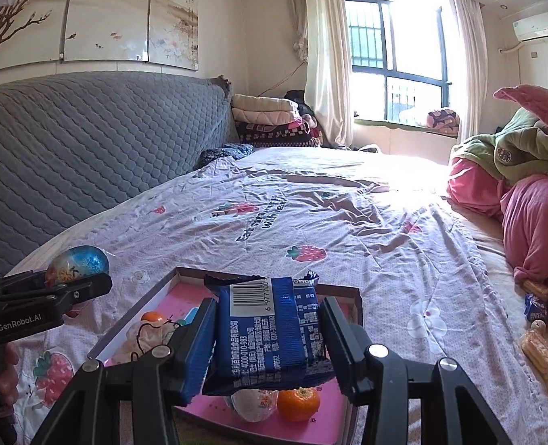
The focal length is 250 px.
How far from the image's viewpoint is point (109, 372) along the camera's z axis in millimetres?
62

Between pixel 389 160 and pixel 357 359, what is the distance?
138.3 cm

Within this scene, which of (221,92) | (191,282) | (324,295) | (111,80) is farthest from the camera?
(221,92)

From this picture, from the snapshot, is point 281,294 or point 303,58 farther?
point 303,58

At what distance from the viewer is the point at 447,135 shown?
7.234 feet

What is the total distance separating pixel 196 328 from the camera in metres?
0.088

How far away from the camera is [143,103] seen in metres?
0.941

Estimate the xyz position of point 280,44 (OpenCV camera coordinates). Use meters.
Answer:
(0.078, -2.019, 2.275)

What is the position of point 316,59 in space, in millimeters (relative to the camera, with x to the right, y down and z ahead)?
(450, -1709, 2162)

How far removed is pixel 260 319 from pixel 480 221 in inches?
31.18

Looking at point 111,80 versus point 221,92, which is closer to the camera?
point 111,80

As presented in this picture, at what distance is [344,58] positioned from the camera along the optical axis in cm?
208.9

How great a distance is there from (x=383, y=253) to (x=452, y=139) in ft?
8.976

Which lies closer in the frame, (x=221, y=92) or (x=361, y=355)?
(x=361, y=355)

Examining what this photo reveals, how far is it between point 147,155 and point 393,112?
3.200 m

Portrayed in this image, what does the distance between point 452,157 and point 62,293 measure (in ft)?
3.846

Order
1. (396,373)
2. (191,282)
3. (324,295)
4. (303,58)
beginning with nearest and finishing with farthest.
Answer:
(396,373), (324,295), (191,282), (303,58)

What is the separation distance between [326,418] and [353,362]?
0.173m

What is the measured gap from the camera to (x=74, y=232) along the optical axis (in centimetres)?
56.6

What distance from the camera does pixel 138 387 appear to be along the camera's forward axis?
5.3 centimetres

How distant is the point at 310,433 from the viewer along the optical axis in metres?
0.161

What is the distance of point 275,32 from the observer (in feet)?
7.296

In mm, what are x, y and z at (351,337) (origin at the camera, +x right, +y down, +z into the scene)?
(30, 43, 83)
